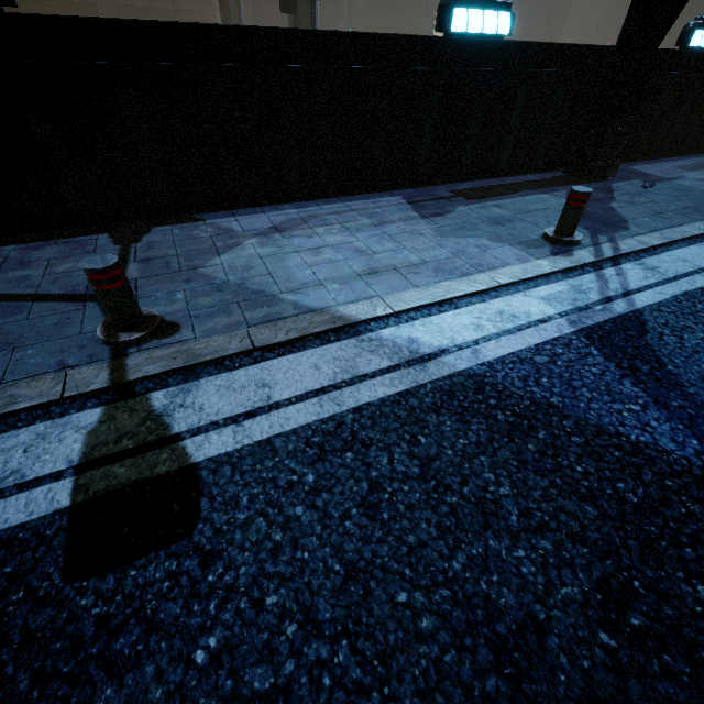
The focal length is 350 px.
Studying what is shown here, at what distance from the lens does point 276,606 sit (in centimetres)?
146

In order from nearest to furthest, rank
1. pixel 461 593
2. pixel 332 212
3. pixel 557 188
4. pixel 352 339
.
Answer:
pixel 461 593 < pixel 352 339 < pixel 332 212 < pixel 557 188

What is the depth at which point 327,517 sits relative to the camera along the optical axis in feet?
5.73

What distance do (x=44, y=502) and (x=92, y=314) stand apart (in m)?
1.80

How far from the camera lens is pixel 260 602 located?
1470 mm

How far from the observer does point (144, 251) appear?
158 inches

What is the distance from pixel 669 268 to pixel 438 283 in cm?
272

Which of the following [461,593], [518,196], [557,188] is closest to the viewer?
[461,593]

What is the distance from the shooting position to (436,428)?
2180mm

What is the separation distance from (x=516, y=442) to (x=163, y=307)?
3.01 m

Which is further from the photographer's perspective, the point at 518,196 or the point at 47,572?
the point at 518,196

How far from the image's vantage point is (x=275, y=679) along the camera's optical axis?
4.23ft

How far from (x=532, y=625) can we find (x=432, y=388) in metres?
1.33

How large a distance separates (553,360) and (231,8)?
32714 mm

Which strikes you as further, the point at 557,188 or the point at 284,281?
the point at 557,188

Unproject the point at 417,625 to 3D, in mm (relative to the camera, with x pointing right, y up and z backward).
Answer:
(264, -1103, -1421)

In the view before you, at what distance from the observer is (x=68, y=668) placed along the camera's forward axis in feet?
4.26

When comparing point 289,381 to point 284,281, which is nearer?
point 289,381

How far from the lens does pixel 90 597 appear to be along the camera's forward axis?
1.47 m

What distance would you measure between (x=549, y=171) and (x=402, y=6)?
61194 millimetres

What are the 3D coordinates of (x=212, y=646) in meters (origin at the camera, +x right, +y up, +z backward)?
(-0.54, -1.13, -1.36)

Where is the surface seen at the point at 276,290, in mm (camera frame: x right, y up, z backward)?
(-728, 590, -3402)

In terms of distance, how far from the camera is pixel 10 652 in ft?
4.36
